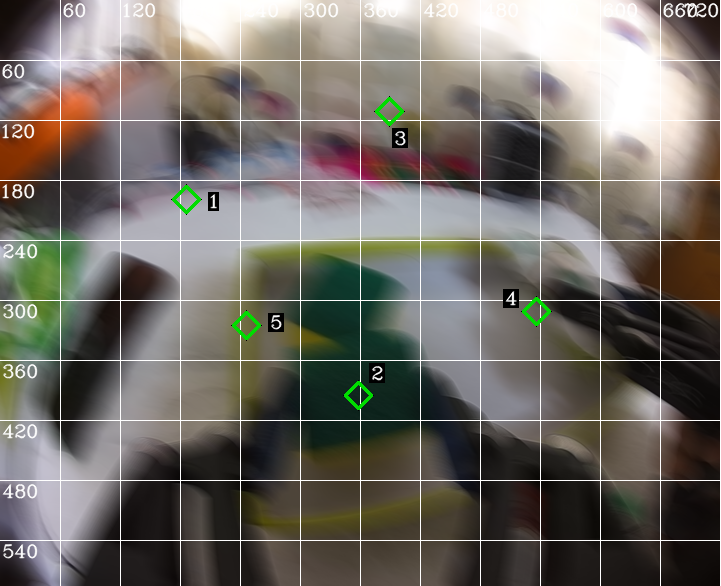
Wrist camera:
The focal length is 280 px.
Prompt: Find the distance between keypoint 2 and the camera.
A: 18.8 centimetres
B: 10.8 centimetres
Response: B

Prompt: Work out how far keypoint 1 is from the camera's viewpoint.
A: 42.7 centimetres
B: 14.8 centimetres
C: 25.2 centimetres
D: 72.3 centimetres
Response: C

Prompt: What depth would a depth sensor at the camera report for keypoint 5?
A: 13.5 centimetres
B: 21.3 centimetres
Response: A

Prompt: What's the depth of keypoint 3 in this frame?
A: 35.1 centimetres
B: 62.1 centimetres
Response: A

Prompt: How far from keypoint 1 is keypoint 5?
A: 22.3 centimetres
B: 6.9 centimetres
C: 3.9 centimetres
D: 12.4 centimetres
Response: A

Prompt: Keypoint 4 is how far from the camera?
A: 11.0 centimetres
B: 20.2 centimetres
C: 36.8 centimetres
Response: B

